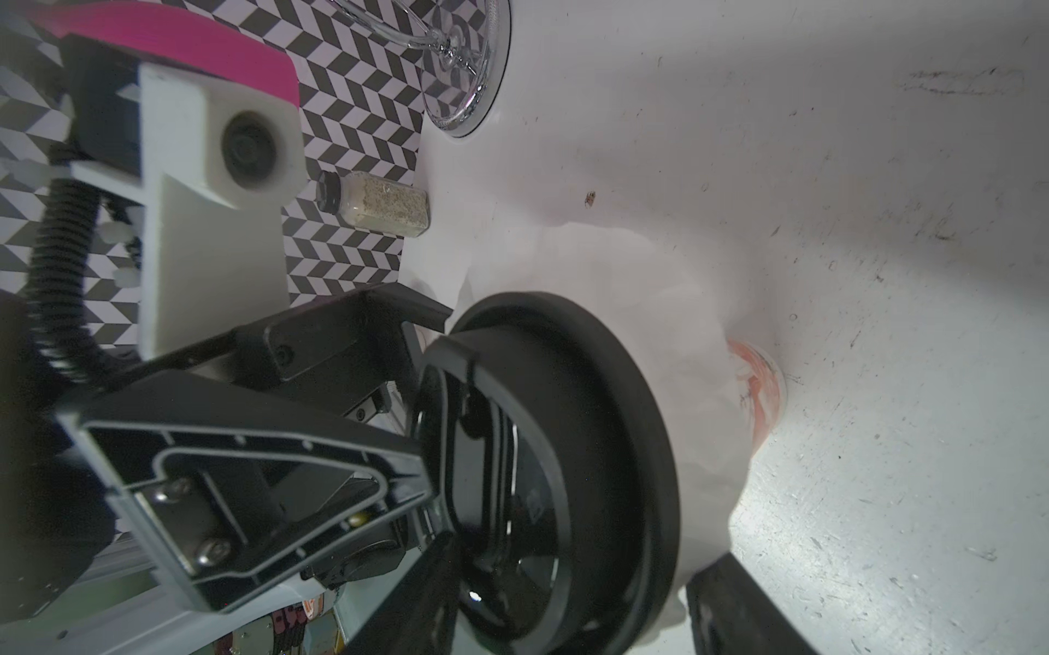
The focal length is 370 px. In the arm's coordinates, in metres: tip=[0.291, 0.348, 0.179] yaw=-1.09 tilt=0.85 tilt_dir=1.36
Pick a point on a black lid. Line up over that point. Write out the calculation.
Black lid: at (329, 185)
Going straight down, the gripper lands at: (540, 544)
Gap right in the picture ≈ -0.373 m
Gap up in the picture ≈ 0.213 m
Picture right, in the arm's axes = (cos(yaw), sin(yaw)) = (cos(-1.09), sin(-1.09)) = (0.462, -0.887)
Picture up, in the arm's axes = (-sin(yaw), cos(yaw)) = (0.887, 0.462)
Move = gap right * picture right + gap up * picture up = -0.373 * (0.462, -0.887) + 0.213 * (0.887, 0.462) = (0.017, 0.429) m
Goal = tip + move = (0.291, 0.348) + (0.017, 0.429) = (0.308, 0.777) m
Distance to move = sqrt(0.017^2 + 0.429^2) = 0.429 m
Lined up before the move (within 0.02 m)? 0.429 >= 0.02, so no
